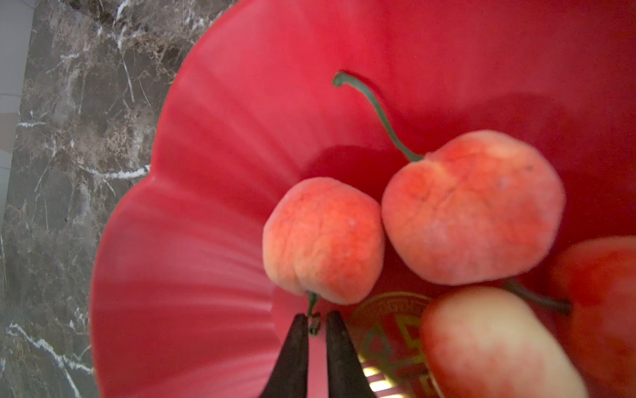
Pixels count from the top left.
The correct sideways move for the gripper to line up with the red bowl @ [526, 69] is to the right.
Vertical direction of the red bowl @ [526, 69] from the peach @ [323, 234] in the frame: up
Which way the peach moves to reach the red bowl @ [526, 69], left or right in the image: right.
